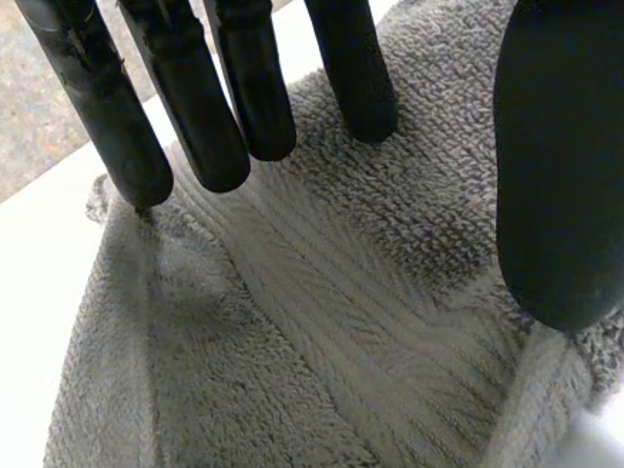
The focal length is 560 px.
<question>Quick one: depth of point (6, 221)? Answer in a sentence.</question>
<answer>Point (6, 221) sits about 53.4 cm away.</answer>
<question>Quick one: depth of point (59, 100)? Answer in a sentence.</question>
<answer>Point (59, 100) sits about 59.5 cm away.</answer>
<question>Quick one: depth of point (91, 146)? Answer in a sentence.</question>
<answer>Point (91, 146) sits about 59.8 cm away.</answer>
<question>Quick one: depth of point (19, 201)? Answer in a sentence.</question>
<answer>Point (19, 201) sits about 56.7 cm away.</answer>
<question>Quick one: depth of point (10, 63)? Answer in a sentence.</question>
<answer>Point (10, 63) sits about 56.7 cm away.</answer>
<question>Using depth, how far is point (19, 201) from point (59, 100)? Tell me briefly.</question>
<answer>Close to 11.6 cm.</answer>
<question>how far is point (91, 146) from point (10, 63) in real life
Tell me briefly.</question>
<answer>Somewhere around 11.2 cm.</answer>
